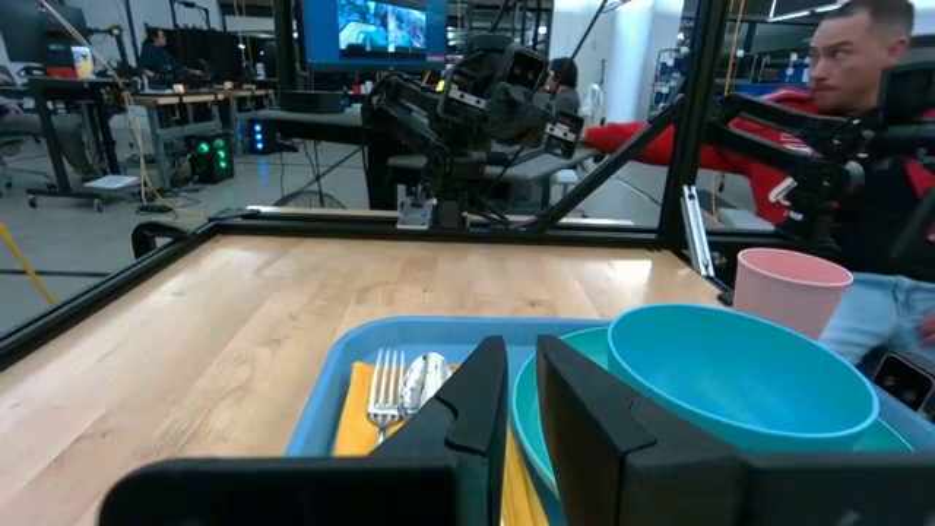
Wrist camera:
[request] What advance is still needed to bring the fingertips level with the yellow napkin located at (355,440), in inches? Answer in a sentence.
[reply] The gripper's remaining advance to be level with the yellow napkin located at (355,440) is 6.9 inches.
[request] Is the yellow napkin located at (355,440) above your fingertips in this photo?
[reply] No.
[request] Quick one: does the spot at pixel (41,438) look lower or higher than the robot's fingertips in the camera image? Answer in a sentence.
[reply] In the camera image, the spot at pixel (41,438) appears lower than the robot's fingertips.
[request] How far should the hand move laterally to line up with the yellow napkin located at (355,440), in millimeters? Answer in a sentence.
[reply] To line the gripper up with the yellow napkin located at (355,440), it needs to move 93 millimeters to the left.
